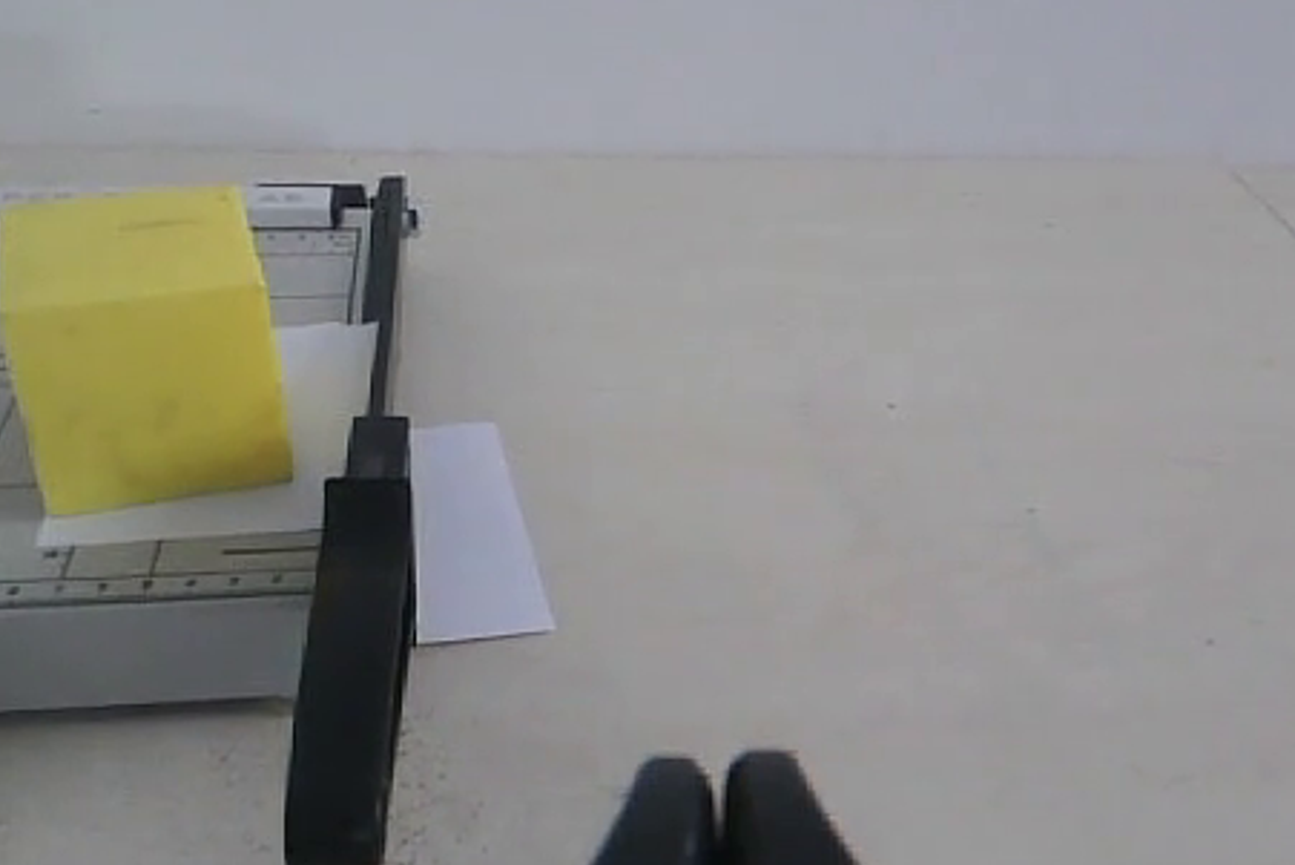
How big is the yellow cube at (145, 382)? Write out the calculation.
Real size ≈ 8.2 cm
Opposite edges: (117, 195), (163, 499)
Size in pixels = √((163 − 117)² + (499 − 195)²) = 307 px
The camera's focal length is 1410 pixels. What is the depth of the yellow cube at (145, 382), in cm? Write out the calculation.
Distance from the camera = focal length × real size ÷ size in pixels = 1410 × 8.2 ÷ 307 = 37.7 cm
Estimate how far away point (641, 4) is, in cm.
63.2
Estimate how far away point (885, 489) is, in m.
0.462
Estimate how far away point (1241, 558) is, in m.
0.444
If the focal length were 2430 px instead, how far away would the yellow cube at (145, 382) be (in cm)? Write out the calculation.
Distance from the camera = focal length × real size ÷ size in pixels = 2430 × 8.2 ÷ 307 = 64.9 cm
